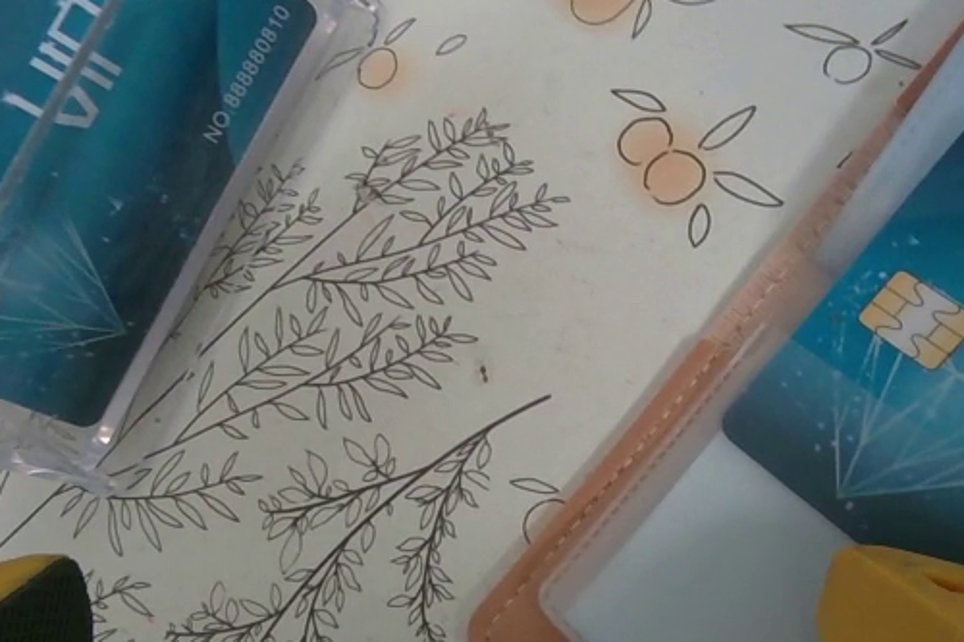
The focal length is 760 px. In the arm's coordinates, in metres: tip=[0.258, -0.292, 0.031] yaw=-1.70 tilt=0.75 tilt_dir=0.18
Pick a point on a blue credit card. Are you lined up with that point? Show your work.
Blue credit card: pixel (909, 407)
Where the gripper would land, going straight down: (497, 572)
Error right in the picture ~ 0.057 m
Error up in the picture ~ 0.021 m
Picture right, in the arm's axes = (cos(yaw), sin(yaw)) = (cos(-1.70), sin(-1.70)) = (-0.129, -0.992)
Picture up, in the arm's axes = (-sin(yaw), cos(yaw)) = (0.992, -0.129)
Move = error right * picture right + error up * picture up = 0.057 * (-0.129, -0.992) + 0.021 * (0.992, -0.129) = (0.013, -0.059) m
Target = tip + move = (0.258, -0.292) + (0.013, -0.059) = (0.271, -0.351) m
Distance to move = sqrt(0.013**2 + (-0.059)**2) = 0.060 m
Lined up (within 0.02 m)? 0.060 >= 0.02, so no
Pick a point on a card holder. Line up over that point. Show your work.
Card holder: pixel (660, 542)
Where the gripper would land, going straight down: (497, 572)
Error right in the picture ~ 0.025 m
Error up in the picture ~ 0.004 m
Picture right, in the arm's axes = (cos(yaw), sin(yaw)) = (cos(-1.70), sin(-1.70)) = (-0.129, -0.992)
Picture up, in the arm's axes = (-sin(yaw), cos(yaw)) = (0.992, -0.129)
Move = error right * picture right + error up * picture up = 0.025 * (-0.129, -0.992) + 0.004 * (0.992, -0.129) = (0.001, -0.025) m
Target = tip + move = (0.258, -0.292) + (0.001, -0.025) = (0.259, -0.317) m
Distance to move = sqrt(0.001**2 + (-0.025)**2) = 0.025 m
Lined up before moving (within 0.02 m)? 0.025 >= 0.02, so no
